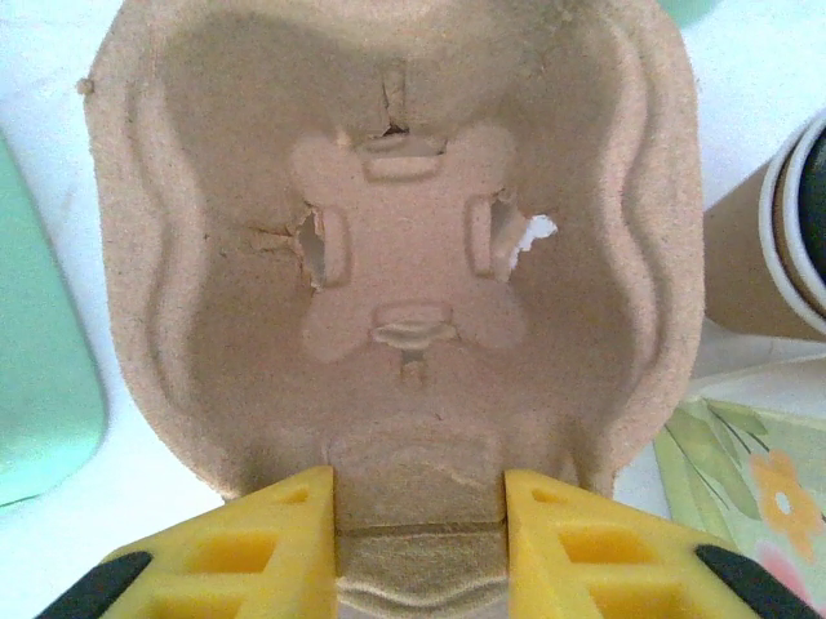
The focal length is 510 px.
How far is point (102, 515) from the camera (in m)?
0.251
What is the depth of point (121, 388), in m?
0.256
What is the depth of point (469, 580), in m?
0.091
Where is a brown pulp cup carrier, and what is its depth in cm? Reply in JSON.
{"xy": [328, 170], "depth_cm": 12.6}
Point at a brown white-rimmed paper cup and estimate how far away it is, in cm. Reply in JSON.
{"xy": [753, 295], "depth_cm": 18.3}
